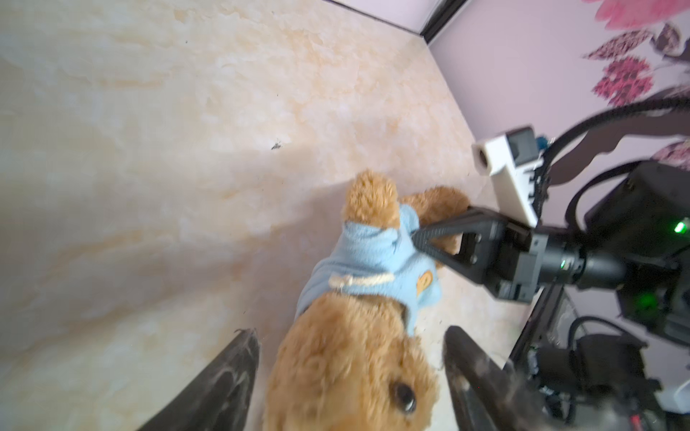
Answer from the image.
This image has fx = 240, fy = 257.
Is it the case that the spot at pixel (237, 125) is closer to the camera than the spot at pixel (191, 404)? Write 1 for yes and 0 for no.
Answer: 0
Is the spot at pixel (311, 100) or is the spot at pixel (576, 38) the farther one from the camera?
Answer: The spot at pixel (576, 38).
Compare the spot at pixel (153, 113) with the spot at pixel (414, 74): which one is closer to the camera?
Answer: The spot at pixel (153, 113).
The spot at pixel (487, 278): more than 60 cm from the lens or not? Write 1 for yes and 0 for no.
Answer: 0
